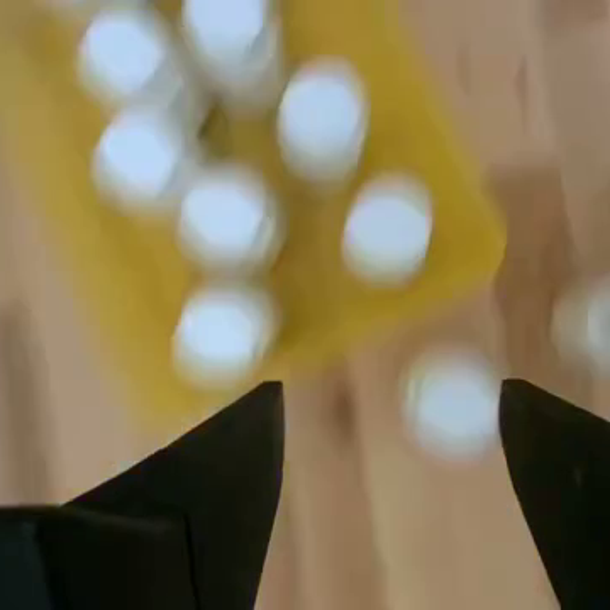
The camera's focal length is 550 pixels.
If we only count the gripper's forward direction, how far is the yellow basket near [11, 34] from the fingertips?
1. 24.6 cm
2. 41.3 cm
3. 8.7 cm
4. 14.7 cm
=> 1
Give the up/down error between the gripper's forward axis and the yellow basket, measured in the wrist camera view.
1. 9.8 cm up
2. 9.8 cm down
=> 1
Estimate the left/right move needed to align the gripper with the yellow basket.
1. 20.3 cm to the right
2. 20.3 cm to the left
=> 2
